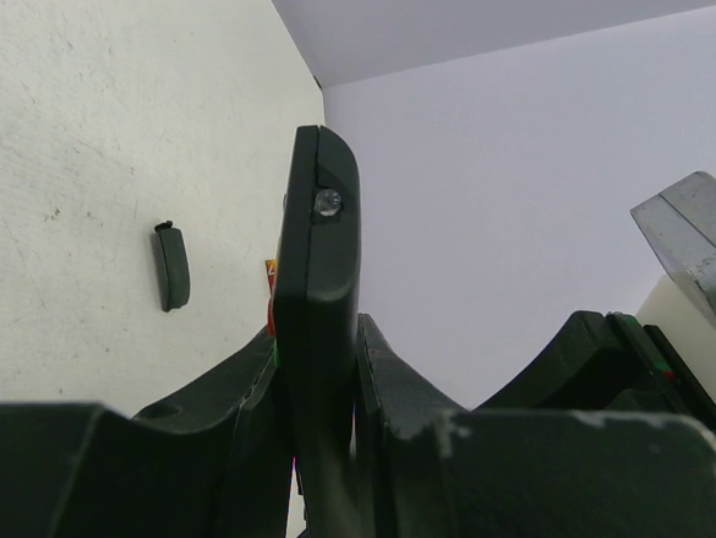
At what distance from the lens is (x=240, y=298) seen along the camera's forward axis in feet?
1.508

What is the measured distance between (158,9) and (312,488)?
1.332 feet

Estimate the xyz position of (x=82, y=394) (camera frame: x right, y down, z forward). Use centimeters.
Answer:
(-14.8, 6.7, 25.2)

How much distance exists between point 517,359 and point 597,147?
39.3cm

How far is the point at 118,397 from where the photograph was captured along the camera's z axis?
279 millimetres

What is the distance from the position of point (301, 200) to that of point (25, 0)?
266 millimetres

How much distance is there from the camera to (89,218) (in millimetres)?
275

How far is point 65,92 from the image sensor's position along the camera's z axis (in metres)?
0.268

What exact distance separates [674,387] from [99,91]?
1.105ft

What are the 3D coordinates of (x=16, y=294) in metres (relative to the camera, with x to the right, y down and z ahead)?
(-0.162, 0.012, 0.221)

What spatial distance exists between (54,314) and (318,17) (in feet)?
2.380

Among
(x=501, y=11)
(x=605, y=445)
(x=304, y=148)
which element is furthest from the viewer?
(x=501, y=11)

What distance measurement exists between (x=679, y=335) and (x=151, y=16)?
1.324 feet

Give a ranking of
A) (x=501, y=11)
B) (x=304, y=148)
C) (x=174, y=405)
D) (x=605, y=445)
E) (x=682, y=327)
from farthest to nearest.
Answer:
(x=501, y=11) → (x=682, y=327) → (x=304, y=148) → (x=174, y=405) → (x=605, y=445)

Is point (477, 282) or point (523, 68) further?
point (523, 68)

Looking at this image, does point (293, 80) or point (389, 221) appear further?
point (389, 221)

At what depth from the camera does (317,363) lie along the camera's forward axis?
0.274ft

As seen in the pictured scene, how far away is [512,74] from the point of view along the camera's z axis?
2.981 feet

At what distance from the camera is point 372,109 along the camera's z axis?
0.964 m

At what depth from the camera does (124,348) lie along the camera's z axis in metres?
0.289

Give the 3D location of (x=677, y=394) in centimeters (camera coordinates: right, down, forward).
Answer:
(10.3, 4.0, 15.8)

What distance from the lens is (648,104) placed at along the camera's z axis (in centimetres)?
83.2
